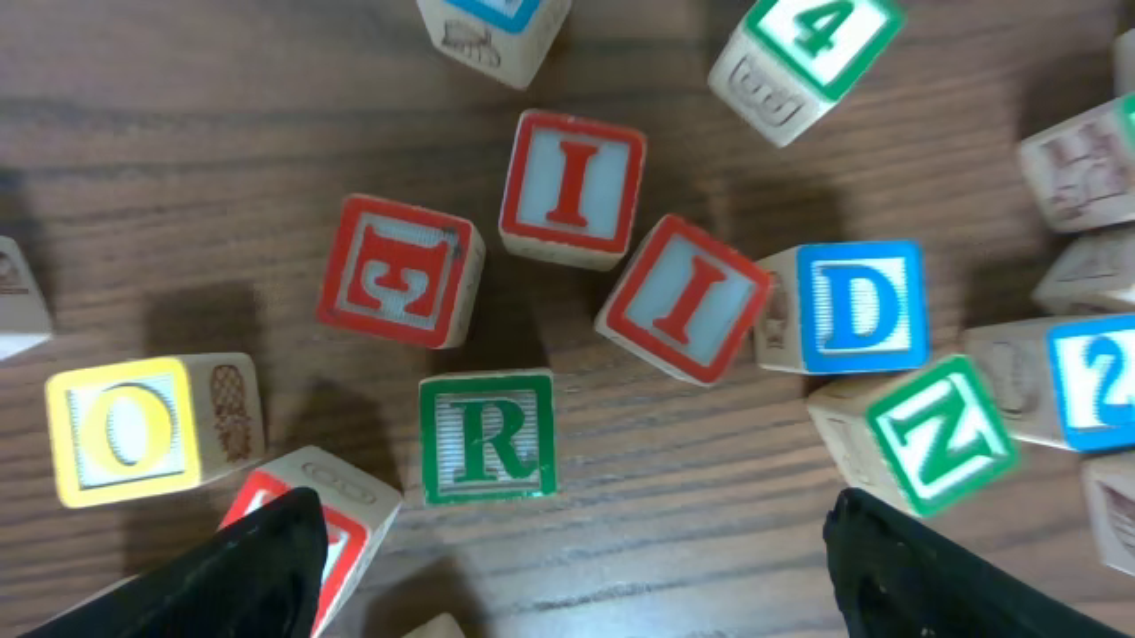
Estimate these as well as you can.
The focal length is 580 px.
If the yellow block near [139, 387] were spun around to face directly toward the blue block near [1089, 344], which side of the picture would it be facing, left or right? Format: JSON
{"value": "right"}
If the cube near [683, 303] and the blue block near [1089, 344] swapped places, which one would move rightward in the picture, the blue block near [1089, 344] or the cube near [683, 303]? Format: JSON
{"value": "the cube"}
To centre the yellow block near [139, 387] by extending the frame, which side should I extend, right or left? Format: JSON
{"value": "left"}
